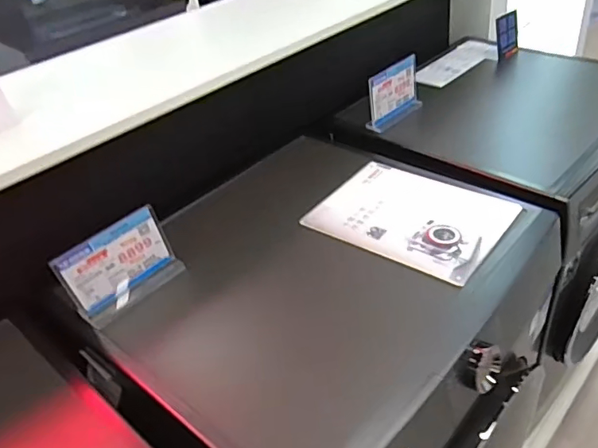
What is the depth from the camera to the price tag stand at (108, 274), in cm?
72.1
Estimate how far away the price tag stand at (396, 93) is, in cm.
107.1
